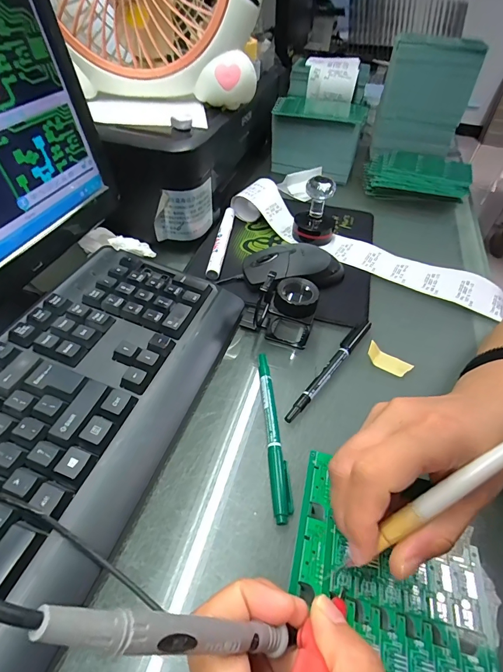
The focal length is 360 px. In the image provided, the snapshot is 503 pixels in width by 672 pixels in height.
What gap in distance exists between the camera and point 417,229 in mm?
545

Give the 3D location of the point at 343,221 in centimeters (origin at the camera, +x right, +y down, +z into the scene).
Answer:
(13.2, -16.4, 51.2)

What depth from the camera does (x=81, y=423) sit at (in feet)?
0.794

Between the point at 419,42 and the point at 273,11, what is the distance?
22.28 inches

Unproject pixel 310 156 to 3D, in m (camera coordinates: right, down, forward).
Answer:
(0.095, -0.291, 0.581)

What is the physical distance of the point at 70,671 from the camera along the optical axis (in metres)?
0.183

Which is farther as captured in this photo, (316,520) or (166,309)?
(166,309)

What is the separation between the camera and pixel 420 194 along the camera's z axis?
55.3 cm

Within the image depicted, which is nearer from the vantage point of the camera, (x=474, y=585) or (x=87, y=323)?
(x=474, y=585)

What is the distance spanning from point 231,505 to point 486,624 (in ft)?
0.495

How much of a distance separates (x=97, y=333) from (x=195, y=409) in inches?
4.01

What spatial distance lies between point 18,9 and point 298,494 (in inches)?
15.57

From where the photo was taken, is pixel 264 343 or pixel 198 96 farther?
pixel 198 96

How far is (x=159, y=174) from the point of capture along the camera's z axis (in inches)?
14.67

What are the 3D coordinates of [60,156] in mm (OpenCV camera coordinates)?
(-163, -152, 304)

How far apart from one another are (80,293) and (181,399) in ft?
0.452

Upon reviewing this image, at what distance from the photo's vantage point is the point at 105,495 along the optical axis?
0.743 feet

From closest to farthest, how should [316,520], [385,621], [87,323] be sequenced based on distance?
[385,621] < [316,520] < [87,323]

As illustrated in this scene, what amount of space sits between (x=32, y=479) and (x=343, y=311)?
0.988 ft

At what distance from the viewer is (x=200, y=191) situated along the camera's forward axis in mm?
403

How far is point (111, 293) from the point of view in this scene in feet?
1.061

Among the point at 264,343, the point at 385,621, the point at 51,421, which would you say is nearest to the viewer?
the point at 385,621

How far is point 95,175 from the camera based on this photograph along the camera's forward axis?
1.133ft
